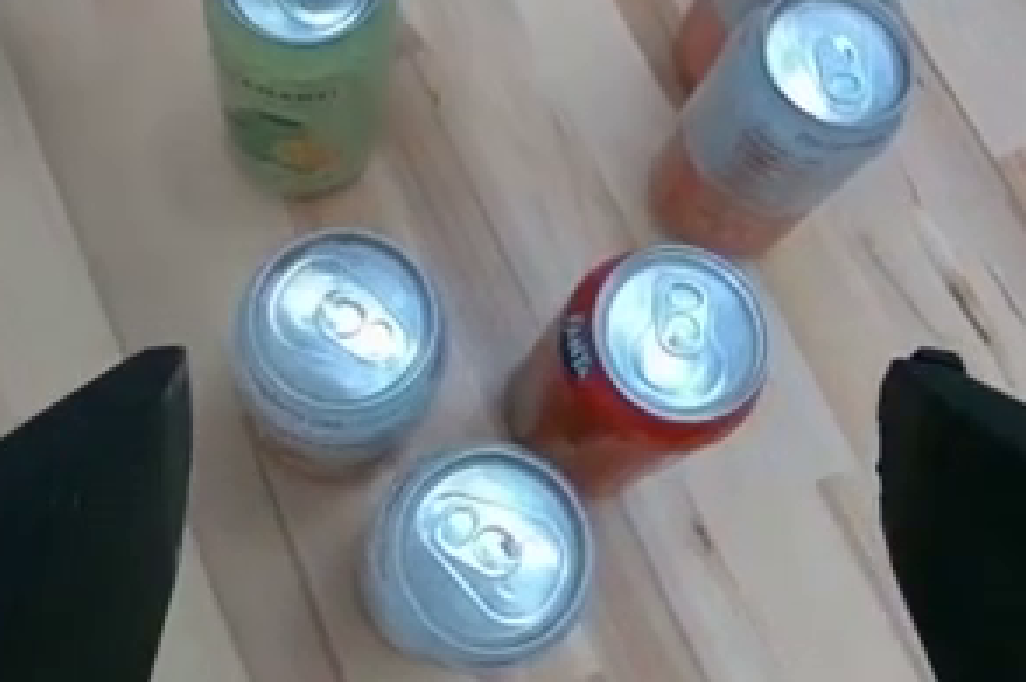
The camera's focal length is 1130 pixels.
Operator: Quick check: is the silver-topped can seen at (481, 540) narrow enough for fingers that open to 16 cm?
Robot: Yes
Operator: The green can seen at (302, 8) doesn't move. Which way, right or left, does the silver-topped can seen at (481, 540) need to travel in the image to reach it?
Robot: Left
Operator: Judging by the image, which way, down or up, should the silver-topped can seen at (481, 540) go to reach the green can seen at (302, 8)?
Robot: Up
